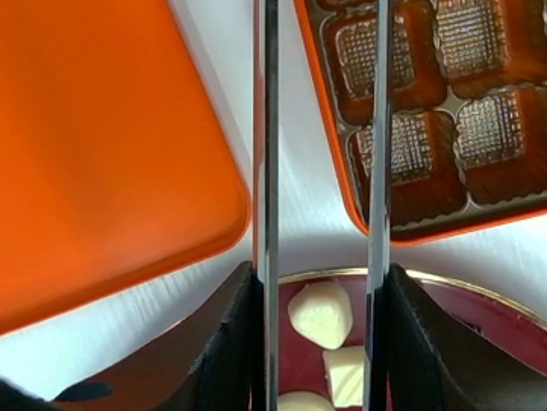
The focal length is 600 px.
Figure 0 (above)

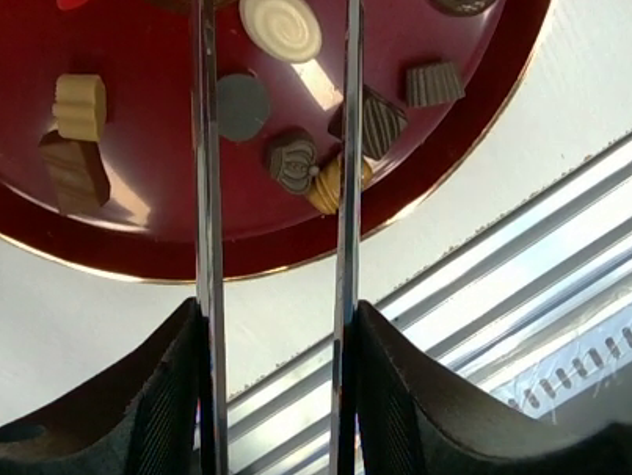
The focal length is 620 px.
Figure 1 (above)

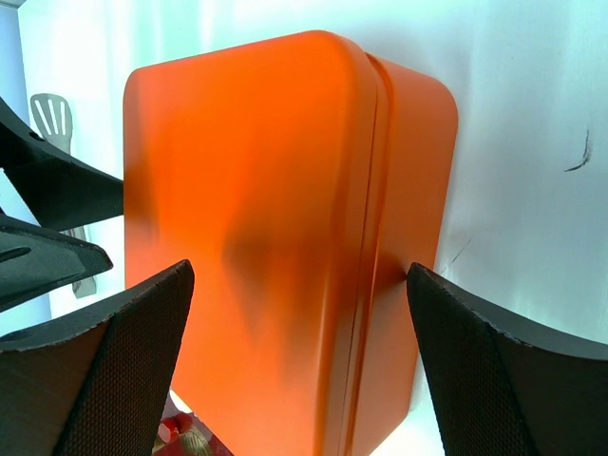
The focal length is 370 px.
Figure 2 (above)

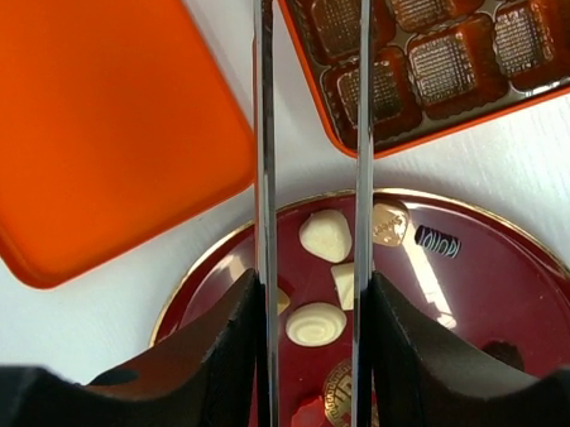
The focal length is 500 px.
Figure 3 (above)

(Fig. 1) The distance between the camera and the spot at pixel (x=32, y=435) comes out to 6.9 centimetres.
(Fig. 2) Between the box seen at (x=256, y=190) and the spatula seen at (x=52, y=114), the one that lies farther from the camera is the spatula.
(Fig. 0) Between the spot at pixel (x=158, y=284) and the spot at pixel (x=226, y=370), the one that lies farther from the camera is the spot at pixel (x=158, y=284).
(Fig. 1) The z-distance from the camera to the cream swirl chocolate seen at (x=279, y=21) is 24.8 centimetres.
